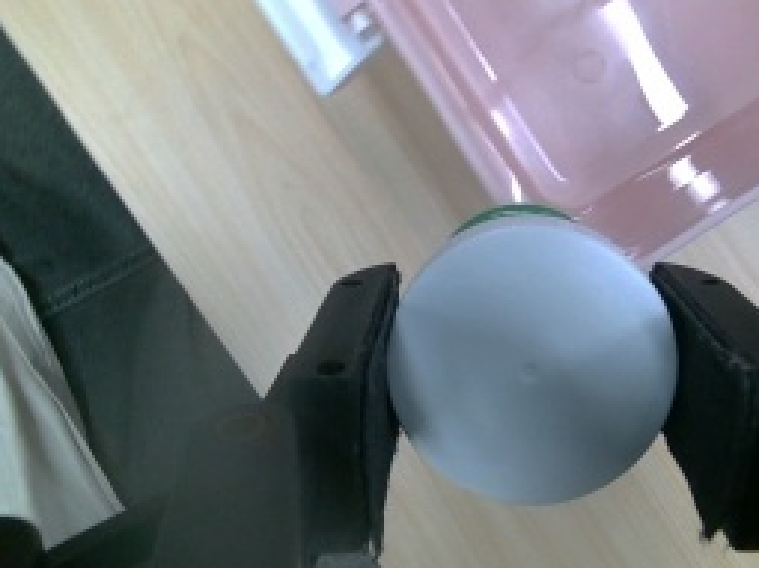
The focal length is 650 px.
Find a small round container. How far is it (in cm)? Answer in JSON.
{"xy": [531, 343], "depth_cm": 8.6}
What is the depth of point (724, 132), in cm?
27.1
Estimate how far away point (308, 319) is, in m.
0.309
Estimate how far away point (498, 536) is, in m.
0.324
